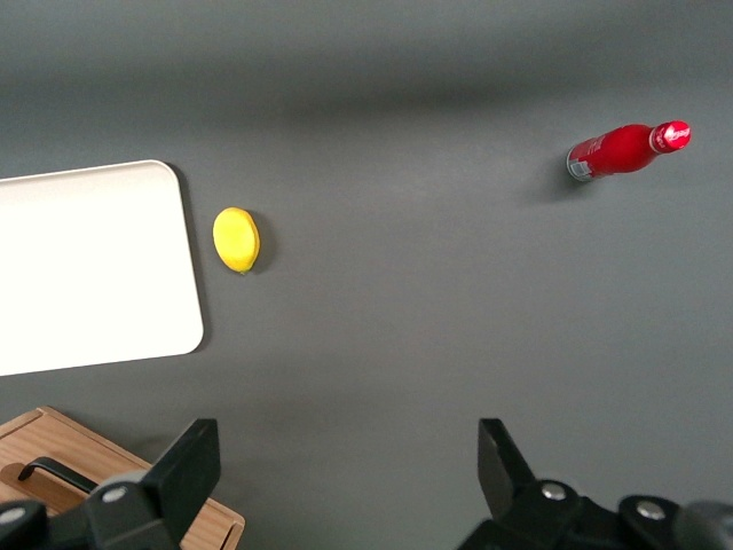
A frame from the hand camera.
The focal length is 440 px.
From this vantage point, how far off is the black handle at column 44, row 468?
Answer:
Approx. 53.3 centimeters
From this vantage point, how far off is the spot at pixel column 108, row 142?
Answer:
Approx. 58.3 centimeters
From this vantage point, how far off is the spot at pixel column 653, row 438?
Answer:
Approx. 65.6 centimeters
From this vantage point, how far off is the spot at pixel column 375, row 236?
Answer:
Approx. 60.8 centimeters
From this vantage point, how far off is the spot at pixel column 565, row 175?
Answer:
Approx. 60.2 centimeters
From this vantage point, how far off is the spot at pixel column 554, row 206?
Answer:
Approx. 60.7 centimeters
